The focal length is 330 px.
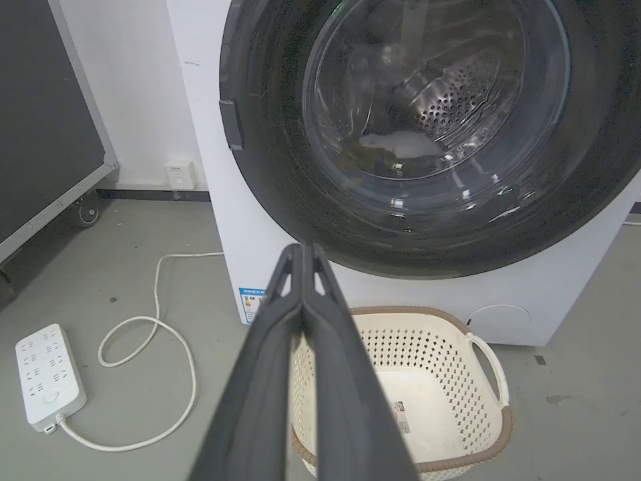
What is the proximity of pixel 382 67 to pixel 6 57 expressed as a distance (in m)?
0.89

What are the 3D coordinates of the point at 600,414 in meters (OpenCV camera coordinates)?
(0.486, 0.302, 0.565)

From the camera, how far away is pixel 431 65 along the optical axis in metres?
0.40

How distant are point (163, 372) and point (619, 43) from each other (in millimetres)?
837

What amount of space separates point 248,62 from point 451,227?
1.097ft

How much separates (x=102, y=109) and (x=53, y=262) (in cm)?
51.3

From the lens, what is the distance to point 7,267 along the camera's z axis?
0.93m

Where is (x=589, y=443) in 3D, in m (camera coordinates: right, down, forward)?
(0.438, 0.331, 0.530)

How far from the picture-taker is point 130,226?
107.9 cm

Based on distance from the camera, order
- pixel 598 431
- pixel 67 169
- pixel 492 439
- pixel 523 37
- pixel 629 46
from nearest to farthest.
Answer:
pixel 629 46, pixel 523 37, pixel 492 439, pixel 598 431, pixel 67 169

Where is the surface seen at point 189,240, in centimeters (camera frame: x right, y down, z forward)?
(-40.7, 0.0, 100.0)

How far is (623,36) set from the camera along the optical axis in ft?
1.00

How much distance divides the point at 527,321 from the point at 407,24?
53.3 centimetres

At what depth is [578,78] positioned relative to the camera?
33.8 centimetres

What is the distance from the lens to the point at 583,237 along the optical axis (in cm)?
48.0

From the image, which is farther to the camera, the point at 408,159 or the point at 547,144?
the point at 408,159

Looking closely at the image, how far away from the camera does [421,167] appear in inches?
18.64

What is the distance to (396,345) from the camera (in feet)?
1.99

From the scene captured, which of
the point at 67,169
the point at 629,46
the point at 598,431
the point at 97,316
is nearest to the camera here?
the point at 629,46

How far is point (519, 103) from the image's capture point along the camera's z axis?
0.40 metres

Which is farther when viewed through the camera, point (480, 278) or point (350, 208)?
point (480, 278)

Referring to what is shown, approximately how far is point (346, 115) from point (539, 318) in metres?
0.50
